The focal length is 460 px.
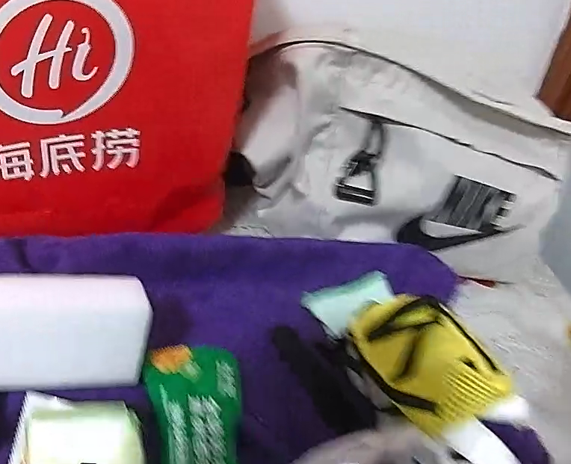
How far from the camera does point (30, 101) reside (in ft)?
0.734

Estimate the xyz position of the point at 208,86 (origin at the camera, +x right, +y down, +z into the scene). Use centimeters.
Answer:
(-4.4, -9.2, 27.2)

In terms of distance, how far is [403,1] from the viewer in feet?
1.382

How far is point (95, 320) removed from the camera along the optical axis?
0.656ft

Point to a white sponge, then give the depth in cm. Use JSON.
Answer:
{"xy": [66, 331], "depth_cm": 19.4}

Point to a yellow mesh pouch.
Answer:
(429, 368)

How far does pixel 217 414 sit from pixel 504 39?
1.792 ft

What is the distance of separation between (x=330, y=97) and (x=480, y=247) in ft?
0.615

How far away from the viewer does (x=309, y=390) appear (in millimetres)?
268

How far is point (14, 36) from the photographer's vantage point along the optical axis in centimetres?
19.7

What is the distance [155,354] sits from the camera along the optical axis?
0.247 m

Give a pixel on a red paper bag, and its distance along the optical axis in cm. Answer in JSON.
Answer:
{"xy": [55, 54], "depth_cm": 21.5}

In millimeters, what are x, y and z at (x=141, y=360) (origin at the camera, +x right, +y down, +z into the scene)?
(-74, 65, 222)

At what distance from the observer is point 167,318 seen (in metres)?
0.282

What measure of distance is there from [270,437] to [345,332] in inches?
3.63

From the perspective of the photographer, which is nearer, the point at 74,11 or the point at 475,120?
the point at 74,11

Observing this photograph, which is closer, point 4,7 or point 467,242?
point 4,7

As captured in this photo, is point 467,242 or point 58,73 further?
point 467,242

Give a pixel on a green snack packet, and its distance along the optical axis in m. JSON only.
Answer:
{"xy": [205, 450], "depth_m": 0.210}

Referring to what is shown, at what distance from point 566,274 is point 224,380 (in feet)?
1.939

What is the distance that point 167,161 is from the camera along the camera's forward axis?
292 mm

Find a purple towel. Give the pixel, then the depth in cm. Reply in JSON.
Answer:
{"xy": [197, 279], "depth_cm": 30.5}

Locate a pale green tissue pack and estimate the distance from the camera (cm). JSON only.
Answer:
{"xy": [100, 440], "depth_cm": 17.3}
